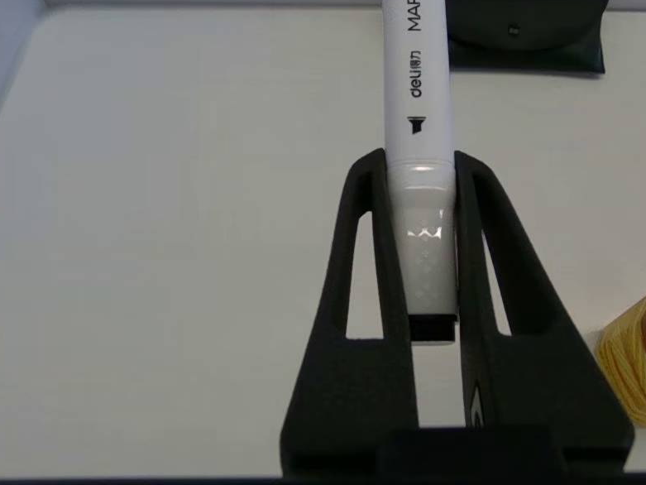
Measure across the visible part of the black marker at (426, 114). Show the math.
Actual size ≈ 1.5 cm
Edges: (384, 116), (450, 113)
Size in pixels = √((450 − 384)² + (116 − 113)²) = 66 px
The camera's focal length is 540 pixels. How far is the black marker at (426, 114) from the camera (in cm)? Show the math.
Depth = focal length × actual size / size in pixels = 540 × 1.5 / 66 = 12.3 cm
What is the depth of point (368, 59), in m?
0.470
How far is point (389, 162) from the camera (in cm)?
11.6
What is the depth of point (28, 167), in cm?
41.2
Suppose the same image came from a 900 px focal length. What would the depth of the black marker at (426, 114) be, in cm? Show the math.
Depth = focal length × actual size / size in pixels = 900 × 1.5 / 66 = 20.5 cm
